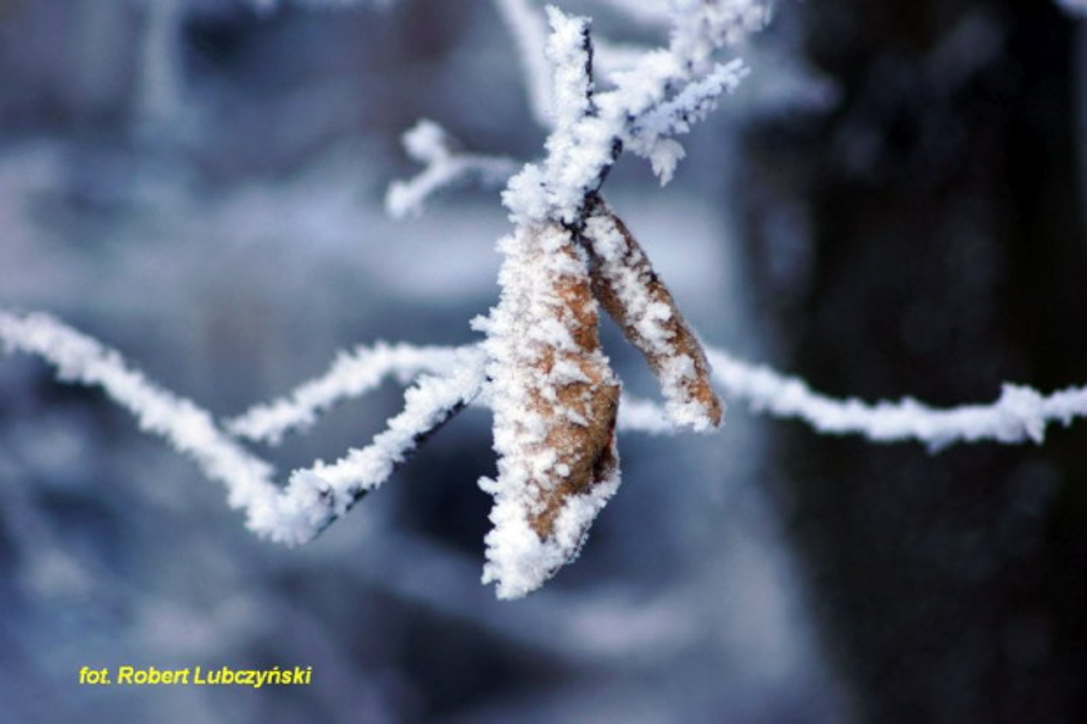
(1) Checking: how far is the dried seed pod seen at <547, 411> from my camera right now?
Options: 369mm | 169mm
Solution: 169mm
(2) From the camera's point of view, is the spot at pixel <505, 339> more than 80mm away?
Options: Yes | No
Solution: Yes
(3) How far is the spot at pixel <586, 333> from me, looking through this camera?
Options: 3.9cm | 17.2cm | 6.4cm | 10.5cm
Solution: 17.2cm
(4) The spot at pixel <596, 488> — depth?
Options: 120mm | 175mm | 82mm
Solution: 175mm
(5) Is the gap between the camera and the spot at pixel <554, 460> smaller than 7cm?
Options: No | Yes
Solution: No
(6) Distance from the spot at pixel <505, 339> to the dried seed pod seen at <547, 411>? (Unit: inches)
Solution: 0.5in
